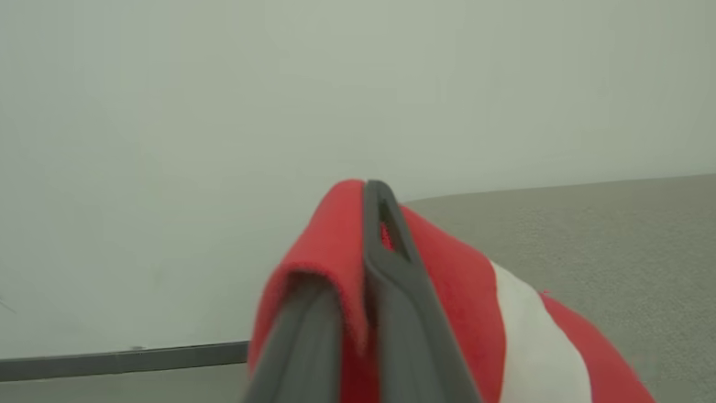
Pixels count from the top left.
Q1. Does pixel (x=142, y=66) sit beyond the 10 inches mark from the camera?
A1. yep

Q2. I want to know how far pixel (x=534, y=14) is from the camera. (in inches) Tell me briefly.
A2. Approximately 21.6 inches.

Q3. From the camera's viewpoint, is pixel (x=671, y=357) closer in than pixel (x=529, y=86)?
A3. yep

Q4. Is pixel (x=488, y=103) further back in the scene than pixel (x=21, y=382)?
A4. nope

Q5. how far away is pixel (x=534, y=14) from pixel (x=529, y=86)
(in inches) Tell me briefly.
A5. Around 3.6 inches, point to point.

